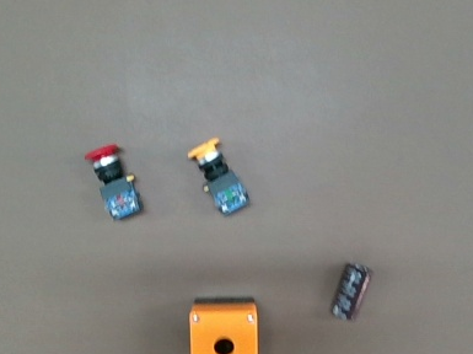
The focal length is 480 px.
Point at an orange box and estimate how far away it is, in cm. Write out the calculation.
Pixel: (222, 325)
Opposite edges: (191, 340), (257, 339)
Size in the image = √((257 − 191)² + (340 − 339)²) = 66 px
Real size ≈ 7.1 cm
Depth = focal length × real size / size in the image = 480 × 7.1 / 66 = 51.6 cm
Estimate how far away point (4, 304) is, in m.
0.568
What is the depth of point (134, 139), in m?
0.537
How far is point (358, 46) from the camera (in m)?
0.521
